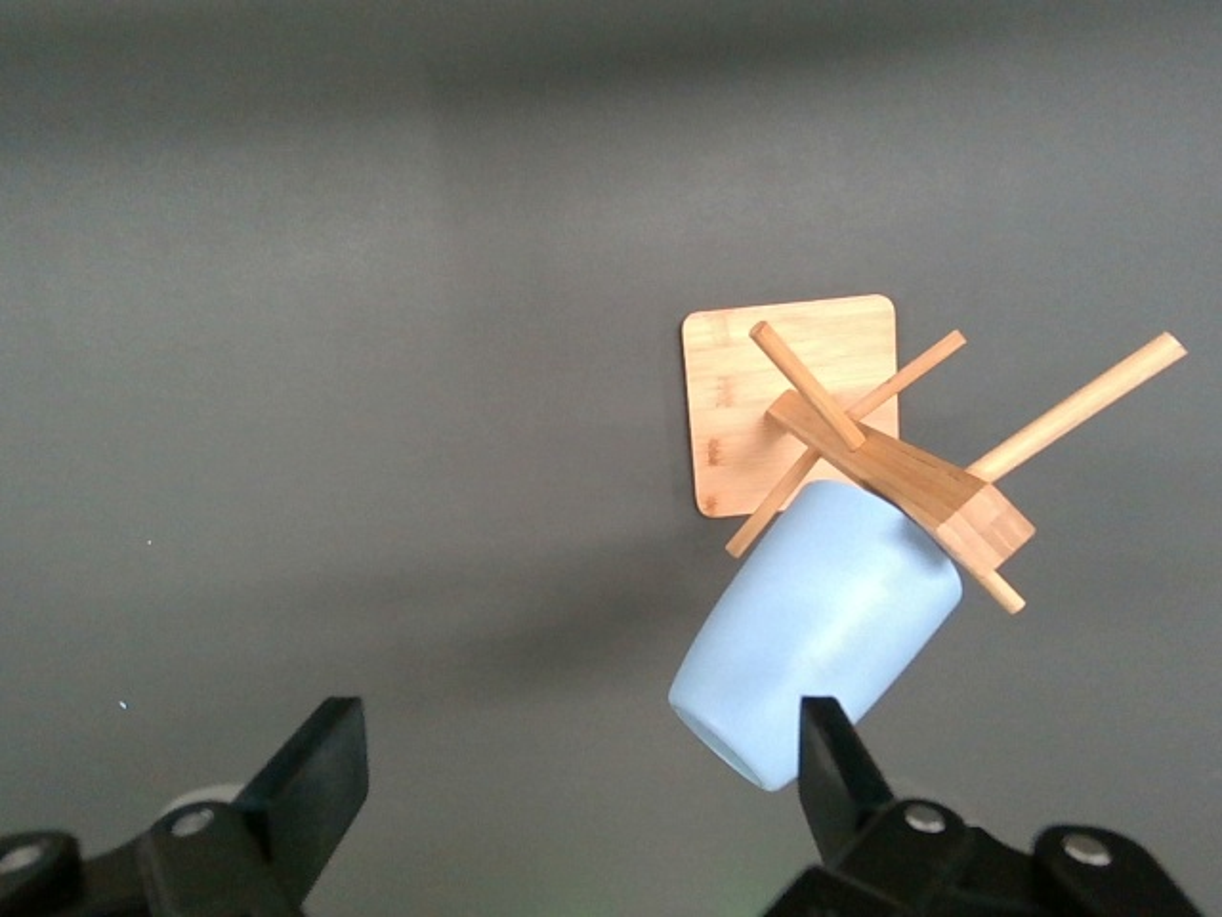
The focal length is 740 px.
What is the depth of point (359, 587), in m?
0.612
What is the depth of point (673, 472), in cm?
58.9
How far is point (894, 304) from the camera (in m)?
0.562
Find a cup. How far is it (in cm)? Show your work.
Position in the image: (846, 587)
Opposite edges: (739, 573), (880, 693)
Size in pixels = √((880 − 739)² + (693 − 573)²) = 185 px
Physical size ≈ 6.8 cm
Distance from the camera = focal length × physical size / size in pixels = 740 × 6.8 / 185 = 27.2 cm
